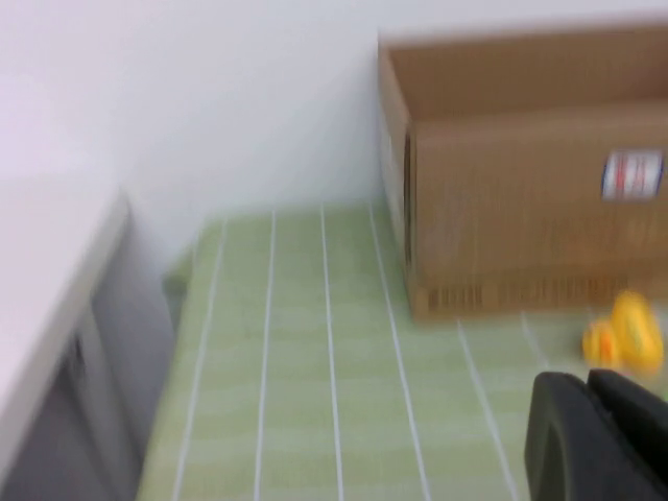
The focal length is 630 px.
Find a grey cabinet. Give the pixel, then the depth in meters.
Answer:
(62,397), 0.730 meters

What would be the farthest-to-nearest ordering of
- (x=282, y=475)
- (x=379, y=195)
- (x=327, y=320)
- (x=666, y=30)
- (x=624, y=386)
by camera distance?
(x=379, y=195) > (x=666, y=30) > (x=327, y=320) > (x=282, y=475) > (x=624, y=386)

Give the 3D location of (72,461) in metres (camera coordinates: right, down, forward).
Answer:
(-0.335, 0.264, 0.826)

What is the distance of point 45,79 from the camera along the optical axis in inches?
23.41

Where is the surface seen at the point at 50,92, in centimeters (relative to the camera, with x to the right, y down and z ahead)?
(-26.5, -15.8, 60.1)

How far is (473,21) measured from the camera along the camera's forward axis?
1.887 ft

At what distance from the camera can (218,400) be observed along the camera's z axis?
43.7 centimetres

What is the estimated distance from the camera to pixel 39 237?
1.931 feet

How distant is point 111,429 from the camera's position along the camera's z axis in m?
0.742

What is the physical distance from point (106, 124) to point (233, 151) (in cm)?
12.4

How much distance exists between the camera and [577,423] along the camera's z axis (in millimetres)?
90

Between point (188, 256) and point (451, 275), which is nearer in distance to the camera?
point (451, 275)

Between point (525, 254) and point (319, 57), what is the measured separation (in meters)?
0.276

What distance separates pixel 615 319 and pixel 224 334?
28.4cm

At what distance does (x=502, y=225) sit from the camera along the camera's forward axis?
1.427 feet

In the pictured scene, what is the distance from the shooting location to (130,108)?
0.613 meters

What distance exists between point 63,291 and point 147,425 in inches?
15.21

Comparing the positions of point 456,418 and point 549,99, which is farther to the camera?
point 549,99
